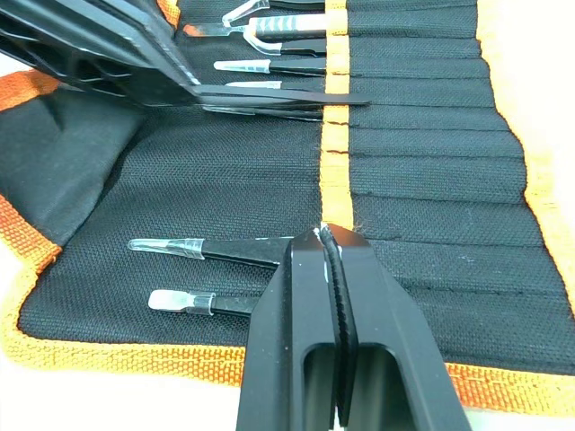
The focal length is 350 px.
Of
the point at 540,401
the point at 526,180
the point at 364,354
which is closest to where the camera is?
the point at 364,354

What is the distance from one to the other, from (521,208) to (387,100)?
0.063 metres

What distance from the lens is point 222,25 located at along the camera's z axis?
17.5cm

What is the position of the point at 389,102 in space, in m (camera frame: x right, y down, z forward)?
(0.040, -0.043, 0.138)

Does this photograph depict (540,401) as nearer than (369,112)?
Yes

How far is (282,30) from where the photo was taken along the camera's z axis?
0.165 m

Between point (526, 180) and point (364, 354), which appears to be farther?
point (526, 180)

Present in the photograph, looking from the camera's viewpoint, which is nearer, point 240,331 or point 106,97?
point 240,331

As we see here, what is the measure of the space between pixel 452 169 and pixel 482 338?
0.176 ft

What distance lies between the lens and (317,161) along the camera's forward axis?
0.124 metres

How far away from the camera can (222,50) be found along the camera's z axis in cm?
16.7

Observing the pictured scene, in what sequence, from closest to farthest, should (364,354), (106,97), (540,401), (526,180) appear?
(364,354) < (540,401) < (526,180) < (106,97)

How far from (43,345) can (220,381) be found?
0.051 m

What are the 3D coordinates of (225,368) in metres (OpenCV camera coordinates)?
(-0.016, 0.040, 0.092)

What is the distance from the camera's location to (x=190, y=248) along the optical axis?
109 mm

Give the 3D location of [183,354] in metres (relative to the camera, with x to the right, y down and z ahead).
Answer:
(-0.028, 0.037, 0.094)

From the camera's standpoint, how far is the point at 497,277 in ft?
0.317

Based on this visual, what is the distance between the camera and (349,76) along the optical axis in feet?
0.482

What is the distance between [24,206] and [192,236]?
5.9 cm

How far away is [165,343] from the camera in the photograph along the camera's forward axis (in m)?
0.095

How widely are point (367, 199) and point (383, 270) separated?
0.044 meters

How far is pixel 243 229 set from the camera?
0.373ft

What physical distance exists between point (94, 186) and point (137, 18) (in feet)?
0.199
